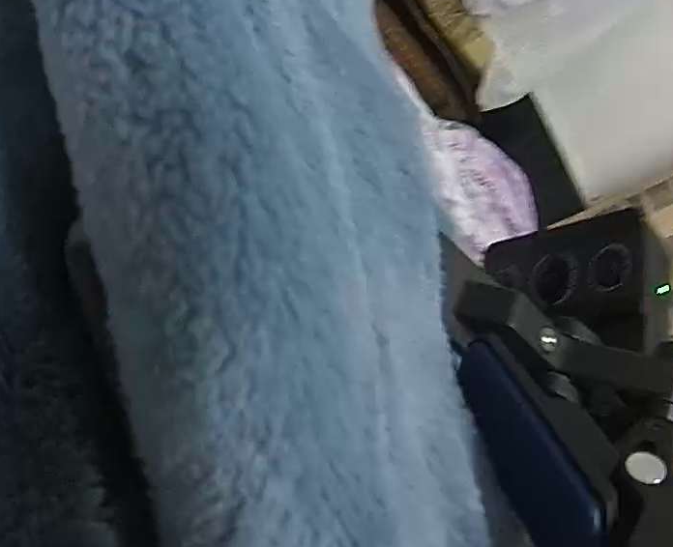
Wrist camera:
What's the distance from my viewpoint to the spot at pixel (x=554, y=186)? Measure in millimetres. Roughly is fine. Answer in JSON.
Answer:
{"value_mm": 938}
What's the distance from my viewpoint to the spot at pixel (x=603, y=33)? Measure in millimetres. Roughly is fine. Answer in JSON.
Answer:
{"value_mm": 867}
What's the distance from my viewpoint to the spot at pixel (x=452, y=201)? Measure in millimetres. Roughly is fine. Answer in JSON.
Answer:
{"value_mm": 468}
